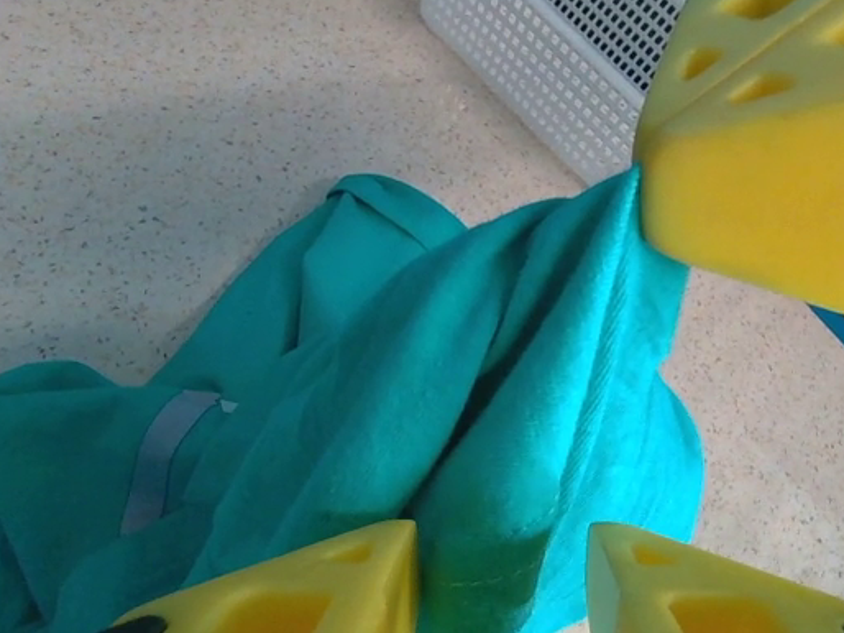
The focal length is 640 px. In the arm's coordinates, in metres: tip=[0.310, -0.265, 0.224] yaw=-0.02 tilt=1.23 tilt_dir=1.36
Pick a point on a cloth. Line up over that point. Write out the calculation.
Cloth: pixel (401, 362)
Going straight down, the gripper lands at: (502, 554)
Error right in the picture ≈ -0.021 m
Error up in the picture ≈ 0.022 m
Picture right, in the arm's axes = (cos(yaw), sin(yaw)) = (cos(-0.02), sin(-0.02)) = (1.000, -0.020)
Picture up, in the arm's axes = (-sin(yaw), cos(yaw)) = (0.020, 1.000)
Move = error right · picture right + error up · picture up = -0.021 · (1.000, -0.020) + 0.022 · (0.020, 1.000) = (-0.021, 0.022) m
Goal = tip + move = (0.310, -0.265) + (-0.021, 0.022) = (0.289, -0.243) m
Distance to move = √((-0.021)² + 0.022²) = 0.030 m
Lined up before moving (within 0.02 m)? 0.030 ≥ 0.02, so no
